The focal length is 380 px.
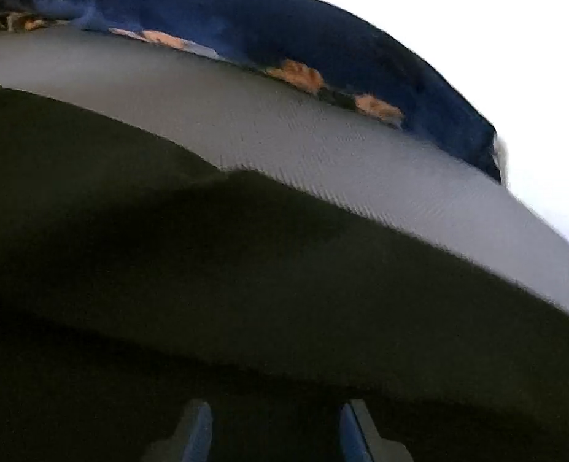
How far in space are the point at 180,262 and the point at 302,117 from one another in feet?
0.83

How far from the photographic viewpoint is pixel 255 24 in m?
0.42

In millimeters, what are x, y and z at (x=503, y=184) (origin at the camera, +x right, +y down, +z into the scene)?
(329, -86, 506)

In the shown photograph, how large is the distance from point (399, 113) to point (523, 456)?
38.7 centimetres

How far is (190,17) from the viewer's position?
1.380 feet

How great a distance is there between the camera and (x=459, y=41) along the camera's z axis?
42.3 centimetres

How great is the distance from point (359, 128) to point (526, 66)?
0.27 metres

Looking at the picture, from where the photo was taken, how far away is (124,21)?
0.44 metres

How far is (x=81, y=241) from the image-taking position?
174 millimetres

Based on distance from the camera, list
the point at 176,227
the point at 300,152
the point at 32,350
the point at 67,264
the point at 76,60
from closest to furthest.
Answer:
the point at 32,350
the point at 67,264
the point at 176,227
the point at 300,152
the point at 76,60

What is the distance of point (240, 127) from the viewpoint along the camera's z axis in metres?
0.34

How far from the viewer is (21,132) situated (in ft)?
0.68

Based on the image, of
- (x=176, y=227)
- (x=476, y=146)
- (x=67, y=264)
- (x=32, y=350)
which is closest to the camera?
(x=32, y=350)

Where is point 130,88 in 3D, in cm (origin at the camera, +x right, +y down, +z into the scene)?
(-15.4, -15.5, 34.9)

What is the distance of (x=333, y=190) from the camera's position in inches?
11.93

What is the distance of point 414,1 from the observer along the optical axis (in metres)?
0.41

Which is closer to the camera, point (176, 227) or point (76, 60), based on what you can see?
point (176, 227)

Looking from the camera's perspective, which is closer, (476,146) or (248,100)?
(248,100)

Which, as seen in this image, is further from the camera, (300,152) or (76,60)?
(76,60)

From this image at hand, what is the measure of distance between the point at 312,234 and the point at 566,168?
0.47 meters

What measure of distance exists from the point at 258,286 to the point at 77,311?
0.09 meters

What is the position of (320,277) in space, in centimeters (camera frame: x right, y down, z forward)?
(2.0, 2.6, 21.5)

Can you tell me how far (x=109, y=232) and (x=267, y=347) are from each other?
101 mm
